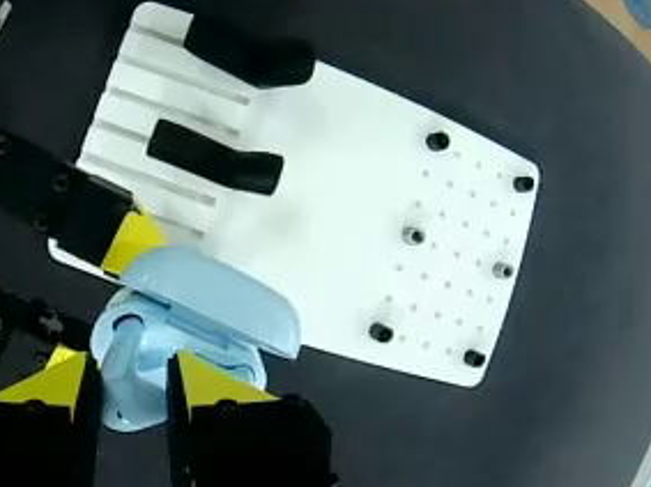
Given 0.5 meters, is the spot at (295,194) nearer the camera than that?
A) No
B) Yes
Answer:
B)
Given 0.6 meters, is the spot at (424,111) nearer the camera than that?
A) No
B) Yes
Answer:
B)
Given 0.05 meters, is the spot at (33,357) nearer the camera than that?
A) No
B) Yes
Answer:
A)
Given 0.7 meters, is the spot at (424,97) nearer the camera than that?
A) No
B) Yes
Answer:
B)
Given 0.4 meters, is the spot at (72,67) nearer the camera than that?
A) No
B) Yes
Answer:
B)
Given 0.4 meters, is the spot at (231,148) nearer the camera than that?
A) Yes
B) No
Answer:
A)
